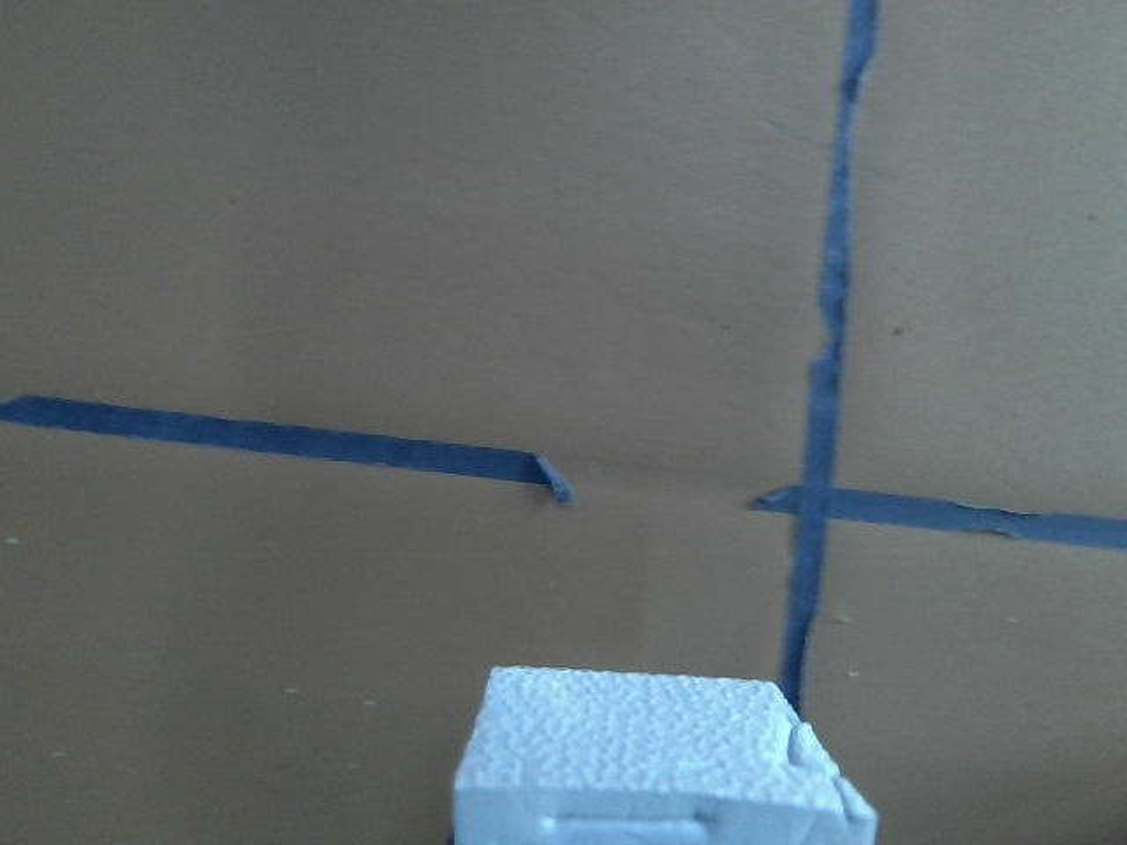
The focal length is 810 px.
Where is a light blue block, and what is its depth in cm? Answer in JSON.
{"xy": [581, 757], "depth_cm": 11.5}
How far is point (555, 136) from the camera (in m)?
0.267
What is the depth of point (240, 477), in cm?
26.8
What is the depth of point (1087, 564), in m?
0.269
